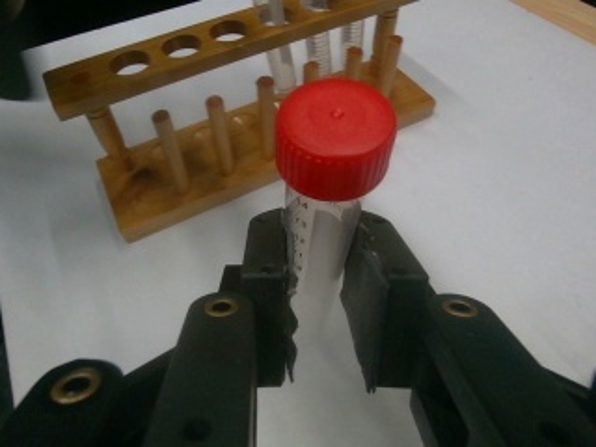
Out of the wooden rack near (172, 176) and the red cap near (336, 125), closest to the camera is the red cap.
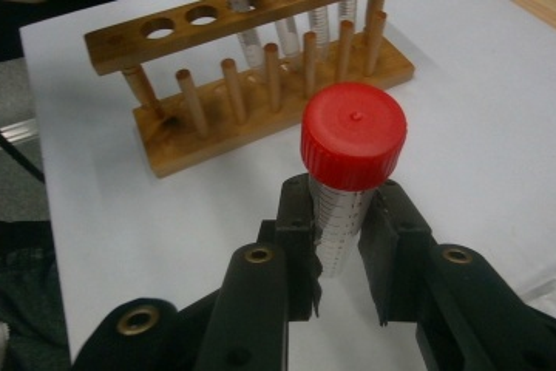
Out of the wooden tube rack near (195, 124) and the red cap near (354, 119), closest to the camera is the red cap.
